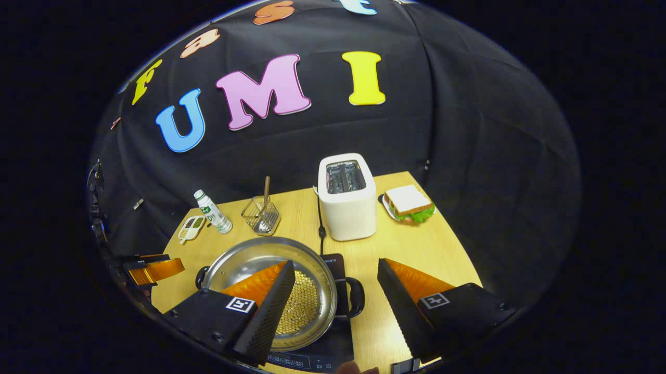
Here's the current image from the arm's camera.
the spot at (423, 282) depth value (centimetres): 8.8
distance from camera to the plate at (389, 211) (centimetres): 46.5
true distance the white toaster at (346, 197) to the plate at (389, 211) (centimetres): 19.5
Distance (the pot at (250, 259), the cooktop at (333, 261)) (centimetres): 17.6
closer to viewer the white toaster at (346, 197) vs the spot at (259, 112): white toaster at (346, 197)
